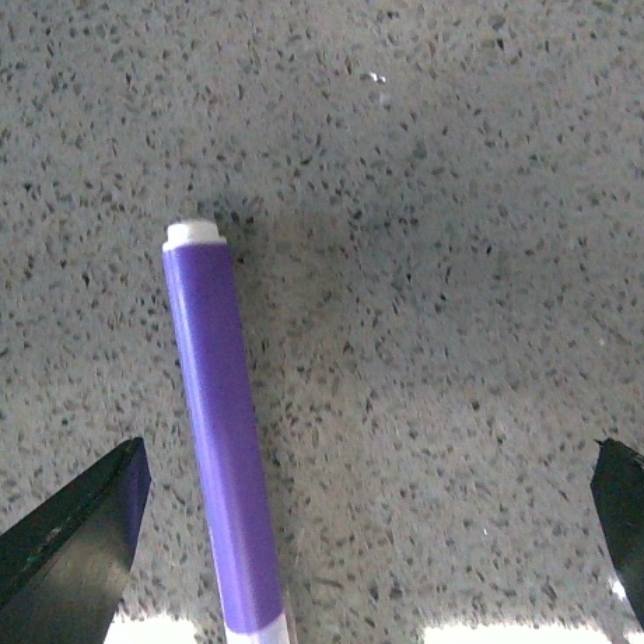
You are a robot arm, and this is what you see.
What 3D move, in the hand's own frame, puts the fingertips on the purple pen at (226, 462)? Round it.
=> Left by 3 cm, down by 2 cm and forward by 2 cm.
